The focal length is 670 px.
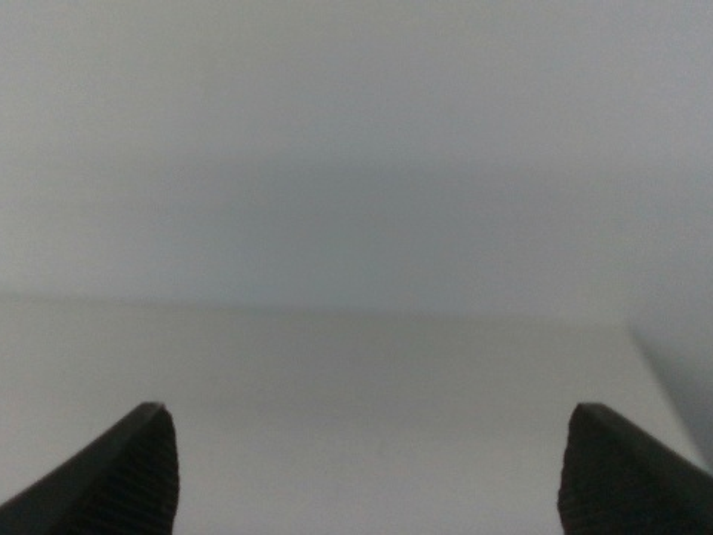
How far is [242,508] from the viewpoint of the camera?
435 mm

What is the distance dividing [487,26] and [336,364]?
315mm

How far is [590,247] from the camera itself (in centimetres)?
65.5

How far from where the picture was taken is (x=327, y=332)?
633mm

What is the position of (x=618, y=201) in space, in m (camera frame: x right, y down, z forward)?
(0.242, -0.061, 0.631)

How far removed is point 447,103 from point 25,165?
42.1 cm

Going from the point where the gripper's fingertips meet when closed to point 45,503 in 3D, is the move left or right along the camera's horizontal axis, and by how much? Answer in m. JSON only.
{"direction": "left", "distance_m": 0.041}

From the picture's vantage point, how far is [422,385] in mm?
558

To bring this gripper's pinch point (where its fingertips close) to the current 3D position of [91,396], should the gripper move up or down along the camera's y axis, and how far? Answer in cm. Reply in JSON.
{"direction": "down", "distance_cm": 7.2}

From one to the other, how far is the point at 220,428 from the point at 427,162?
304 millimetres

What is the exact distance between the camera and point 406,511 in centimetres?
43.3

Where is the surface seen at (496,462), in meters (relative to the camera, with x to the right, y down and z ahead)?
(0.098, 0.137, 0.474)

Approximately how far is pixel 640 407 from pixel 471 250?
0.705 ft

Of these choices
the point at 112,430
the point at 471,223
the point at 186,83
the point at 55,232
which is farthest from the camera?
the point at 55,232

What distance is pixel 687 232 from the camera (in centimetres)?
63.8

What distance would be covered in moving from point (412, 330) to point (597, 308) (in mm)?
194

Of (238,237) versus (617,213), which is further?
(238,237)

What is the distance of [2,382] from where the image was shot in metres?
0.549

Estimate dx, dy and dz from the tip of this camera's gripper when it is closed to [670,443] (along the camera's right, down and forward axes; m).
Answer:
(0.222, 0.095, 0.374)

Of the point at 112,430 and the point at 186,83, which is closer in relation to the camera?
the point at 112,430

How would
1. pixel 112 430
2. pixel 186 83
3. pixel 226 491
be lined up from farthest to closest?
pixel 186 83, pixel 226 491, pixel 112 430

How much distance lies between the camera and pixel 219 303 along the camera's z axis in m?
0.684

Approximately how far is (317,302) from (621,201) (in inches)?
12.13

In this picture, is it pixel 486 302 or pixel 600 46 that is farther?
pixel 486 302

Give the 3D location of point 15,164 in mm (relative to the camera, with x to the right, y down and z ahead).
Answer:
(-343, -104, 670)

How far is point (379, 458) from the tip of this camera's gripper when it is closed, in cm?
37.4

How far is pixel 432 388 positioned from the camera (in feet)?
1.815
